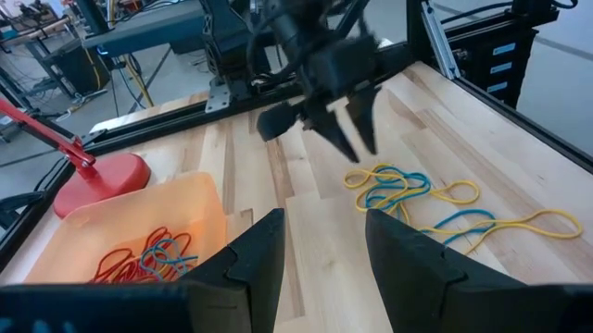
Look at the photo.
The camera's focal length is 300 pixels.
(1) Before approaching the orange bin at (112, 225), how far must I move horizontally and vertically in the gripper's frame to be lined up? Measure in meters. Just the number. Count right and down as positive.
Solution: -0.251, 0.143
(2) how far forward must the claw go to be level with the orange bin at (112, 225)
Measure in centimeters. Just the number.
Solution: 23.8
